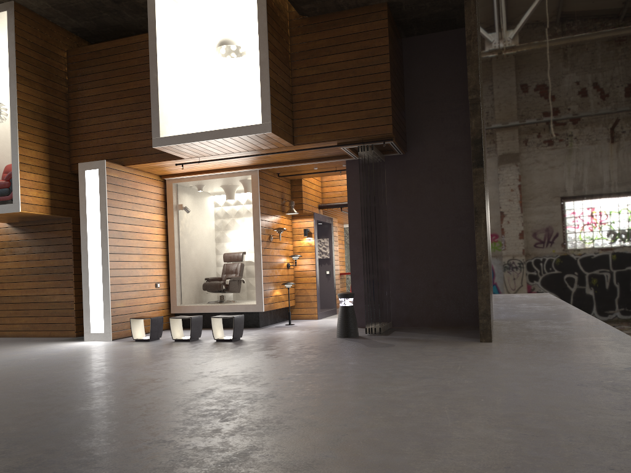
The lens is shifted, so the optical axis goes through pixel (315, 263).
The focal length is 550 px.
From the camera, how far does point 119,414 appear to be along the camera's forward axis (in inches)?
164

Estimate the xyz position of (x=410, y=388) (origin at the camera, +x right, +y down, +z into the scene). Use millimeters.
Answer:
(801, 1061, 4625)

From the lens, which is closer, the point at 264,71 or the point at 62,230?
the point at 264,71

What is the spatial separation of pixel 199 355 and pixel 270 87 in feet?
12.9

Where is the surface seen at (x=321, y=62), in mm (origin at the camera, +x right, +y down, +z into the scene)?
(102, -3169, 8589)

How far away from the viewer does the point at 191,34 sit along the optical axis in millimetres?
9485

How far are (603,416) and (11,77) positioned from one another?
9.76m

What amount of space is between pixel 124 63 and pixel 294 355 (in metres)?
6.43

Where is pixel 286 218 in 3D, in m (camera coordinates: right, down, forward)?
(-0.62, -0.95, 11.61)

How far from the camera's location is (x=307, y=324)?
427 inches

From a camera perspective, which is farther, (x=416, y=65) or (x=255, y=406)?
(x=416, y=65)

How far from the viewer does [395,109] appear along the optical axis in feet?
28.1

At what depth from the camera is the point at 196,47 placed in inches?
379

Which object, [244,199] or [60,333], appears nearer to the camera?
[60,333]

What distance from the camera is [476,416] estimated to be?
3.69 metres

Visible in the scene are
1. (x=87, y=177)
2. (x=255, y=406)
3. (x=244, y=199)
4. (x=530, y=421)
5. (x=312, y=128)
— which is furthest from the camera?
(x=244, y=199)

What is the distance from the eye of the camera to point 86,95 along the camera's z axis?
10019 millimetres

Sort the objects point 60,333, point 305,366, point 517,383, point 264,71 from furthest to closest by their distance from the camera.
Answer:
point 60,333 > point 264,71 > point 305,366 > point 517,383

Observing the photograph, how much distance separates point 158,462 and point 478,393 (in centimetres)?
256

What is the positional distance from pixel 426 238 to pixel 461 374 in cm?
457

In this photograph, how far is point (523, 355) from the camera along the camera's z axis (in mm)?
6076

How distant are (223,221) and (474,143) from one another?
21.8 feet

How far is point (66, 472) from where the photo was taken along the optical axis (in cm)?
294
